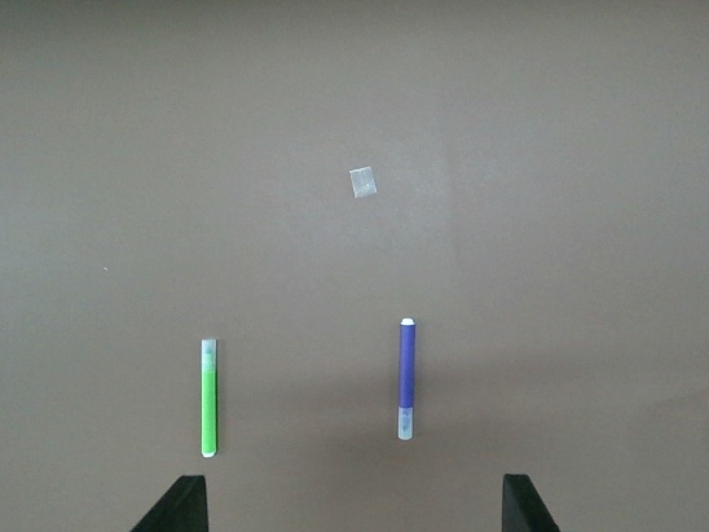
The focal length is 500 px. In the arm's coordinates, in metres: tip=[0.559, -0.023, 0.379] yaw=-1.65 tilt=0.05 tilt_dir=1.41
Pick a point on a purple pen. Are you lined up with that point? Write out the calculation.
Purple pen: at (406, 326)
Where the gripper would land: (395, 324)
Offset right in the picture: about 0.012 m
Offset up in the picture: about -0.003 m
Picture right, in the arm's axes = (cos(yaw), sin(yaw)) = (cos(-1.65), sin(-1.65)) = (-0.079, -0.997)
Picture up, in the arm's axes = (-sin(yaw), cos(yaw)) = (0.997, -0.079)
Move = offset right * picture right + offset up * picture up = 0.012 * (-0.079, -0.997) + (-0.003) * (0.997, -0.079) = (-0.004, -0.012) m
Target = tip + move = (0.559, -0.023) + (-0.004, -0.012) = (0.555, -0.035) m
Length of the move = sqrt((-0.004)^2 + (-0.012)^2) = 0.013 m
Lined up (within 0.02 m)? 0.013 < 0.02, so yes
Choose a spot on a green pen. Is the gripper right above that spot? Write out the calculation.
Green pen: at (208, 343)
Where the gripper would land: (395, 324)
Offset right in the picture: about -0.207 m
Offset up in the picture: about -0.018 m
Picture right, in the arm's axes = (cos(yaw), sin(yaw)) = (cos(-1.65), sin(-1.65)) = (-0.079, -0.997)
Picture up, in the arm's axes = (-sin(yaw), cos(yaw)) = (0.997, -0.079)
Move = offset right * picture right + offset up * picture up = -0.207 * (-0.079, -0.997) + (-0.018) * (0.997, -0.079) = (-0.002, 0.208) m
Target = tip + move = (0.559, -0.023) + (-0.002, 0.208) = (0.557, 0.185) m
Length of the move = sqrt((-0.002)^2 + 0.208^2) = 0.208 m
Lined up (within 0.02 m)? 0.208 >= 0.02, so no
